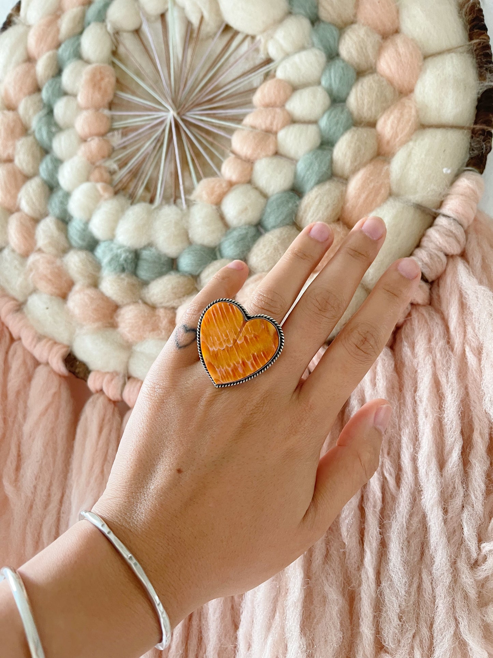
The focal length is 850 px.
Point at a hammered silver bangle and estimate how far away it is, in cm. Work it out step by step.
Pixel: (135, 571)
Opposite edges: (93, 512), (170, 641)
Size in pixels = √((170 - 93)² + (641 - 512)²) = 150 px
Actual size ≈ 6.0 cm
Depth = focal length × actual size / size in pixels = 850 × 6.0 / 150 = 34.0 cm
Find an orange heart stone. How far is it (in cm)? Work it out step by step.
Pixel: (236, 343)
Opposite edges: (198, 328), (276, 357)
Size in pixels = √((276 - 198)² + (357 - 328)²) = 83 px
Actual size ≈ 3.5 cm
Depth = focal length × actual size / size in pixels = 850 × 3.5 / 83 = 35.8 cm
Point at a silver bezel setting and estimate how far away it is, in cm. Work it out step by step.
Pixel: (246, 320)
Opposite edges: (198, 322), (277, 359)
Size in pixels = √((277 - 198)² + (359 - 322)²) = 87 px
Actual size ≈ 3.7 cm
Depth = focal length × actual size / size in pixels = 850 × 3.7 / 87 = 36.1 cm
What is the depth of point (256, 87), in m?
0.447
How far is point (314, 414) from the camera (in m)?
0.364
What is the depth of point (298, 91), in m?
0.431
